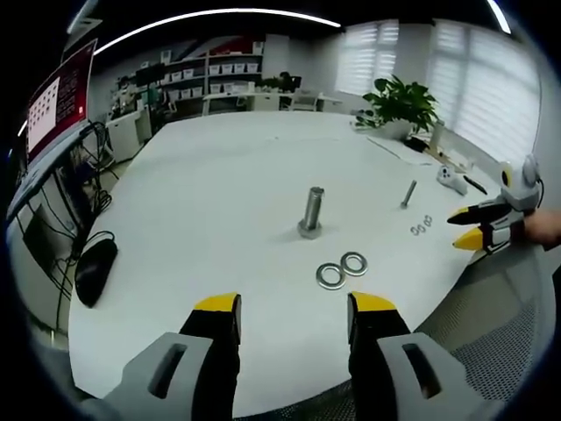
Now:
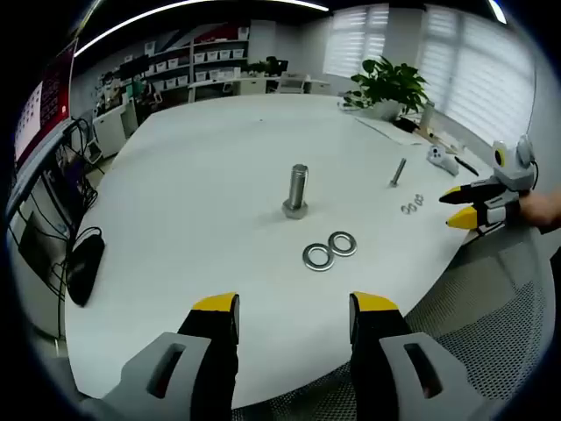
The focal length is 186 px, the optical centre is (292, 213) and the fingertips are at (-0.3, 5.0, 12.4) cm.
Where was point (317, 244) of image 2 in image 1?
[330, 264]
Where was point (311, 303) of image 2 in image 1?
[321, 319]
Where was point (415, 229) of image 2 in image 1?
[424, 250]
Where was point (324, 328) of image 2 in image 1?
[329, 342]
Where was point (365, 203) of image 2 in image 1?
[376, 225]
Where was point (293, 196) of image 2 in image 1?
[308, 217]
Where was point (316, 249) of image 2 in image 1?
[328, 268]
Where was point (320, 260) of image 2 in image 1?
[332, 279]
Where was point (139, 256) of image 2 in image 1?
[151, 263]
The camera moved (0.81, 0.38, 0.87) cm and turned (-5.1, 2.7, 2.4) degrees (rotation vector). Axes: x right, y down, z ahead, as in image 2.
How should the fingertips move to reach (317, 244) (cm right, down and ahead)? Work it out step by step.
In image 1: (330, 264)
Lens distortion: small
With the camera's turn undone = (330, 264) rotated by (5.1, -2.7, -2.4) degrees = (322, 245)
Disparity in x = 322 − 317 = 5 px, too small to triangulate
Estimated depth ≈ 21.7 cm
Right of the camera = (x − centre x) × depth ÷ focal length = (317 − 292) × 21.7 ÷ 186 = 2.9 cm
Down from the camera = (y − centre y) × depth ÷ focal length = (244 − 213) × 21.7 ÷ 186 = 3.6 cm
Offset = (right, down, depth) − fingertips = (2.9, 3.6, 21.7) − (-0.3, 5.0, 12.4) = (3.2, -1.4, 9.3) cm
Would closing now pinch that exact spot? no
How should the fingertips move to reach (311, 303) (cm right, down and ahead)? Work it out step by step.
In image 1: (321, 319)
Lens distortion: too large to triangulate
Estimated depth ≈ 16.6 cm
Right of the camera ≈ 1.9 cm
Down from the camera ≈ 8.8 cm
Offset = (right, down, depth) − fingertips = (1.9, 8.8, 16.6) − (-0.3, 5.0, 12.4) = (2.2, 3.8, 4.2) cm
Would closing now pinch that exact spot? no
